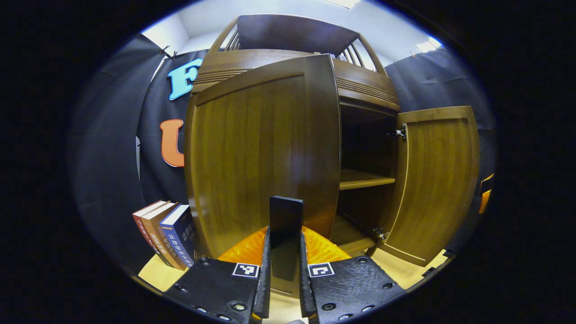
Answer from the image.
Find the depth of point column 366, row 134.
0.470 meters or so.
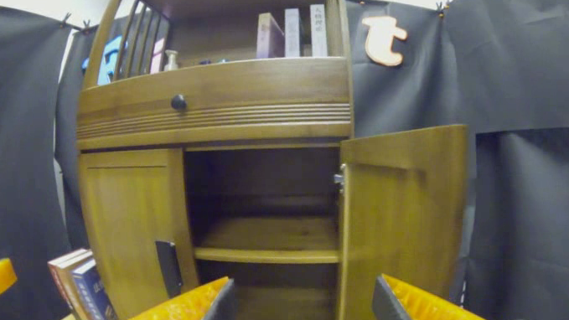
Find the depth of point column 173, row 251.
0.433 meters or so.
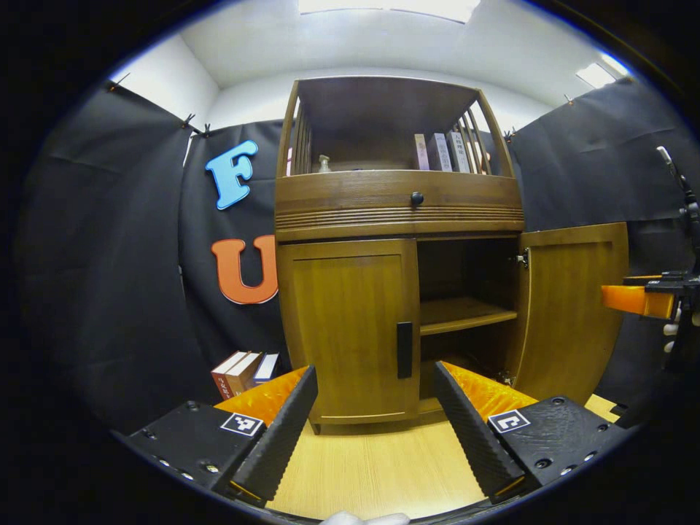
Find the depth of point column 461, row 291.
0.763 meters or so.
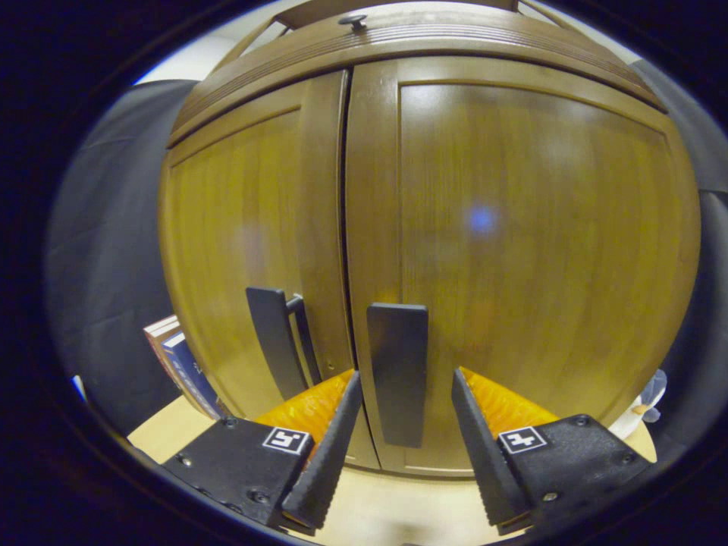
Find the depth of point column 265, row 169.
0.156 meters or so.
